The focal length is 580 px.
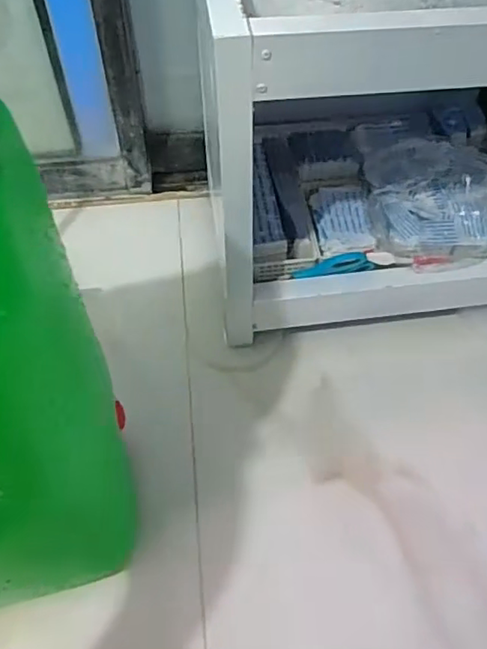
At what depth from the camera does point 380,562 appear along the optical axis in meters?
0.532

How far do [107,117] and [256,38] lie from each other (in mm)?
400

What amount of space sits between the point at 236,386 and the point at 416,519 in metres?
0.213

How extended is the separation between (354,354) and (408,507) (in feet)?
0.553

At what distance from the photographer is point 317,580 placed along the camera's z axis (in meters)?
0.528

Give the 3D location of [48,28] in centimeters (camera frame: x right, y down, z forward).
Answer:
(-21.6, -32.8, 61.7)

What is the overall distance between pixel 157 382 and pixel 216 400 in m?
0.065

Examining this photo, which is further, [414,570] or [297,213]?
[297,213]

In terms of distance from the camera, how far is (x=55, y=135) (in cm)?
71.9

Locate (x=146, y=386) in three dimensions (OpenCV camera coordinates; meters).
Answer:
(-0.100, 0.062, 0.621)

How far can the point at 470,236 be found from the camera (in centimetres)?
60.4

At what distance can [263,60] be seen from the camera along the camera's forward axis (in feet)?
1.242

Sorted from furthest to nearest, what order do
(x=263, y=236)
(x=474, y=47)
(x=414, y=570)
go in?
1. (x=263, y=236)
2. (x=414, y=570)
3. (x=474, y=47)

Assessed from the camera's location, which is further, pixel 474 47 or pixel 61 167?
pixel 61 167

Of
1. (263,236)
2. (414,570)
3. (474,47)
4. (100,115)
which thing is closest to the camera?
(474,47)

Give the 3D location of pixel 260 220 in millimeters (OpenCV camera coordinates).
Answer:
(19, -119, 647)

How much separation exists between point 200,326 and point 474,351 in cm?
30.8

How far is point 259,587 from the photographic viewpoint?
1.723 feet

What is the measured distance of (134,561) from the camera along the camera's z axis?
53.3 centimetres

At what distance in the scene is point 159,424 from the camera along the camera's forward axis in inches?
23.55

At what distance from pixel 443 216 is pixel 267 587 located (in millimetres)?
404

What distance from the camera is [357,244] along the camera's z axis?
606mm

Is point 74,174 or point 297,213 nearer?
point 297,213
